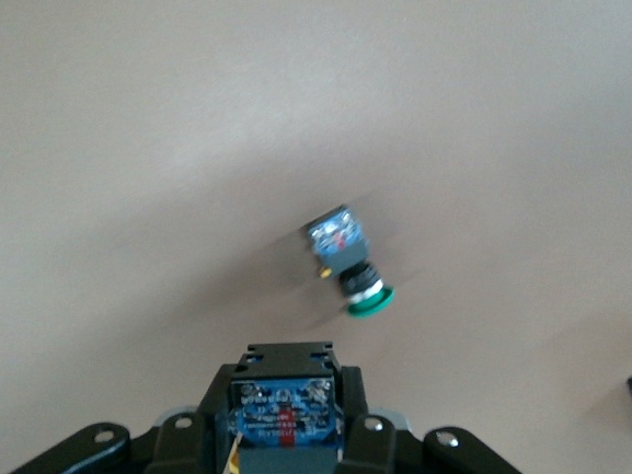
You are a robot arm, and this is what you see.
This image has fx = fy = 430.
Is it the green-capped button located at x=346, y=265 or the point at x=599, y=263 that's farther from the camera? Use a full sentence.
Comparing how far the green-capped button located at x=346, y=265 and the point at x=599, y=263 are from the camera, the farther is the point at x=599, y=263.
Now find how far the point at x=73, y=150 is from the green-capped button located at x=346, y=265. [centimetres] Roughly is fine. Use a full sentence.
The straight-line distance between the green-capped button located at x=346, y=265 and the point at x=73, y=150 is 20 centimetres.
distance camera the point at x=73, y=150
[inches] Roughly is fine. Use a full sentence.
Relative to the camera, the point at x=73, y=150 sits at a depth of 11 inches.
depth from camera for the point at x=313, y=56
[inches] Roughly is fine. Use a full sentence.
From where the picture was taken, the point at x=313, y=56 is about 12 inches away.
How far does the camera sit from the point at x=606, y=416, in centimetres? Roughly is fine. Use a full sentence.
The point at x=606, y=416 is at a depth of 39 centimetres.
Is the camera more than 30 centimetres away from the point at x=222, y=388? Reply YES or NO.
NO.
